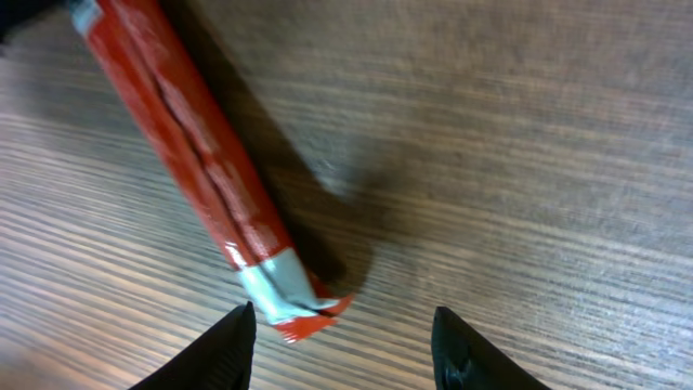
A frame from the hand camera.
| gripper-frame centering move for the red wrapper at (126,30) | left by 5.6 centimetres and up by 7.2 centimetres |
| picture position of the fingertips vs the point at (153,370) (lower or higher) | higher |
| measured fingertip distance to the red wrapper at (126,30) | 9.5 centimetres |
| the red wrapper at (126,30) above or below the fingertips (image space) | above |
